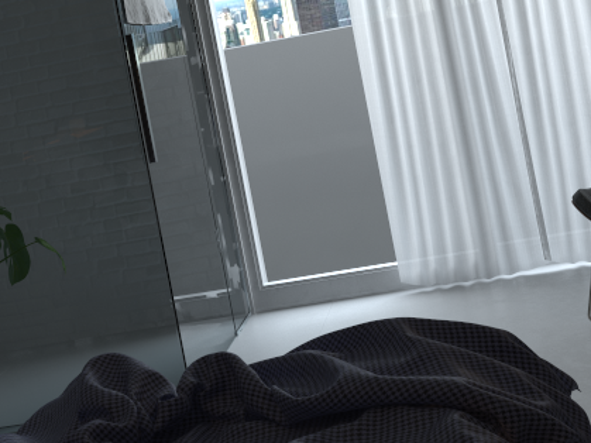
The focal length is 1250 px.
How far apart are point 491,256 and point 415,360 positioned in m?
3.14

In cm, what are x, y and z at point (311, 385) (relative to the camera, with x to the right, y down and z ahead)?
(3, 28, 221)

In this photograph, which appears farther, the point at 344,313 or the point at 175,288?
the point at 344,313

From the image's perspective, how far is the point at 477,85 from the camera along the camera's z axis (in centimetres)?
511

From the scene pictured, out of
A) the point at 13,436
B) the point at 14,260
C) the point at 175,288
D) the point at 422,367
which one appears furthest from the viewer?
the point at 175,288

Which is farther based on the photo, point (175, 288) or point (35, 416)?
point (175, 288)

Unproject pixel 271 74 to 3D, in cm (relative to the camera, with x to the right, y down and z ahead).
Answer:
(-10, -63, 534)

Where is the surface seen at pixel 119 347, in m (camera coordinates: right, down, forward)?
(-0.60, 0.42, 4.32)

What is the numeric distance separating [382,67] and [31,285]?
1.71m

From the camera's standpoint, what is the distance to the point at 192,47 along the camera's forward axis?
515cm

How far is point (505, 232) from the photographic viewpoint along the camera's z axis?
520 centimetres

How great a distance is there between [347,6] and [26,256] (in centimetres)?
197

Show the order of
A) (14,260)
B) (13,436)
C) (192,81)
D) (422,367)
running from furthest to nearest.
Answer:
1. (192,81)
2. (14,260)
3. (13,436)
4. (422,367)

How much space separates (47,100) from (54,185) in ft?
0.95

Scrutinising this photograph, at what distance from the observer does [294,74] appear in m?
5.33

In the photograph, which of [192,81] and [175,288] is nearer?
[175,288]

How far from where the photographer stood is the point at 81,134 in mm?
4201

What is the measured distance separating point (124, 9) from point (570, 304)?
1.95 m

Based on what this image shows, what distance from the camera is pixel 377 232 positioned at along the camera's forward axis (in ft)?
17.8

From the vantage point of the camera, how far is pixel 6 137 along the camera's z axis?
4237 mm

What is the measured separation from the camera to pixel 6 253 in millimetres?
4035

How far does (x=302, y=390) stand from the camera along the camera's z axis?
2201 mm

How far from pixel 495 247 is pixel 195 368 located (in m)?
3.13
